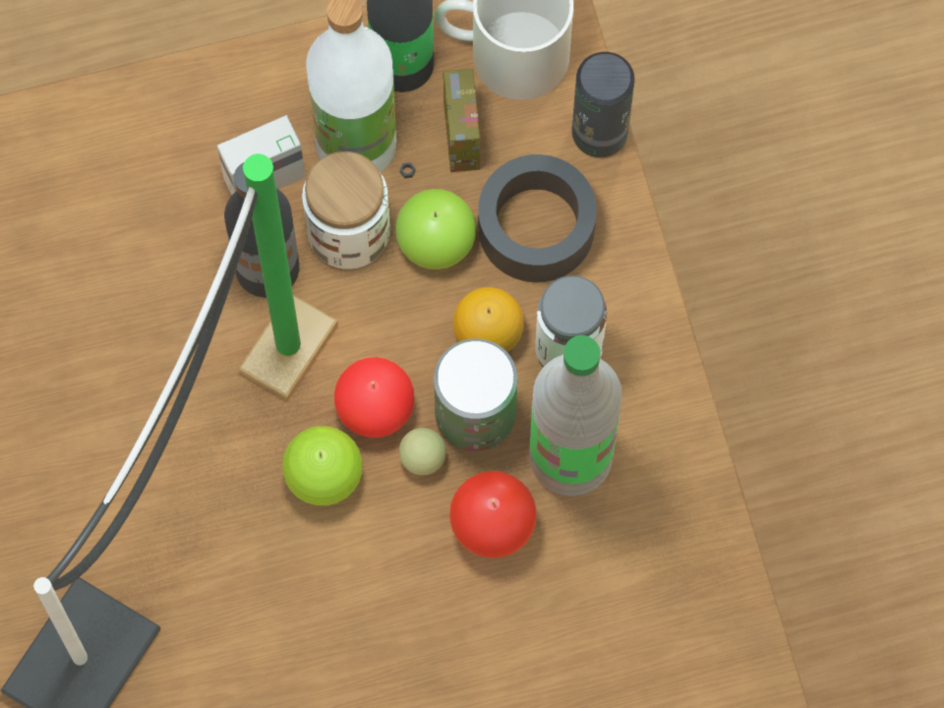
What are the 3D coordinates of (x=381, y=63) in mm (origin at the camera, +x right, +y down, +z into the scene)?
(-80, -255, 2795)

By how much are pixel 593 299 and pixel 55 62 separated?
4.453 ft

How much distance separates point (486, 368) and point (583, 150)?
0.282m

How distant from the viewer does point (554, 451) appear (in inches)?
108.93

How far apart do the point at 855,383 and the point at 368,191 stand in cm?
115.1

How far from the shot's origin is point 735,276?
388.7 cm

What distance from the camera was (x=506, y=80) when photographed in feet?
9.730

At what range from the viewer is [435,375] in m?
2.808

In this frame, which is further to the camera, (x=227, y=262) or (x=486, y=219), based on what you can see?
(x=486, y=219)

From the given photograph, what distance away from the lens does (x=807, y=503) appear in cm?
379.7

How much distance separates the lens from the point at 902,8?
399.8cm

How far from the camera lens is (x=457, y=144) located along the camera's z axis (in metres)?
2.916

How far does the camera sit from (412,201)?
291.3cm

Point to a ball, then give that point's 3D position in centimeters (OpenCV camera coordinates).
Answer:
[422, 451], at (-4.5, 8.8, 285.4)

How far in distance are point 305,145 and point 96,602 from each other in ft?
1.572

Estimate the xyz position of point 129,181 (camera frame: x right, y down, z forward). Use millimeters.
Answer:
(-321, -162, 2980)

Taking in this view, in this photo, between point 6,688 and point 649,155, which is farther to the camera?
point 649,155

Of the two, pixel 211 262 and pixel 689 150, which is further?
pixel 689 150
